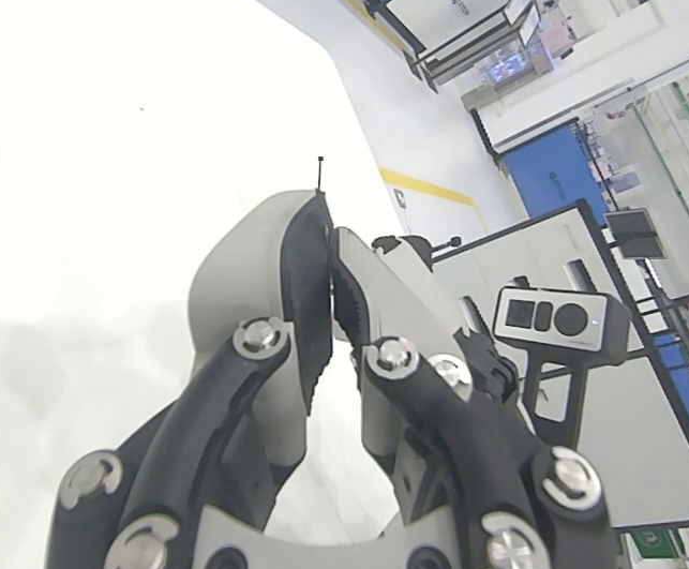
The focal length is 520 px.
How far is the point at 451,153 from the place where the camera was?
3409mm

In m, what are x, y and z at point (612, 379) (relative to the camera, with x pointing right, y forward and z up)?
(0.570, 1.070, -0.196)

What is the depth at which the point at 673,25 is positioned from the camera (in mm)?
3353

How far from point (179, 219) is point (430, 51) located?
12.202 feet

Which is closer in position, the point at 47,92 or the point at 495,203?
the point at 47,92

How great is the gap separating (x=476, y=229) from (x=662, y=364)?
2256mm

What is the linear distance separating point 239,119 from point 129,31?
12.2 centimetres

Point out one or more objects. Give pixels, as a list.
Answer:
- tie (321, 173)

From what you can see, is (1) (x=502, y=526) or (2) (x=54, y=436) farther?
(2) (x=54, y=436)

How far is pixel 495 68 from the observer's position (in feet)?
13.426

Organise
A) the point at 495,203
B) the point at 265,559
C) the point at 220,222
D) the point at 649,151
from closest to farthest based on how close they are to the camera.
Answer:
the point at 265,559, the point at 220,222, the point at 495,203, the point at 649,151

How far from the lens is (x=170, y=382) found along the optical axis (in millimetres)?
290

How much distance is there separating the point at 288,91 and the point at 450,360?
52.0 cm

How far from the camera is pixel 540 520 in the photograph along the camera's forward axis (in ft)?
0.253

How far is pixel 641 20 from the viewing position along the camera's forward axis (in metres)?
3.477

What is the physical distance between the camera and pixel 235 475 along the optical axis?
86 mm

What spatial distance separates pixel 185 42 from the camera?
1.351 feet

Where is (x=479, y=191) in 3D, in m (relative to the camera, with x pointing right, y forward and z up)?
(1.036, 3.640, 0.723)
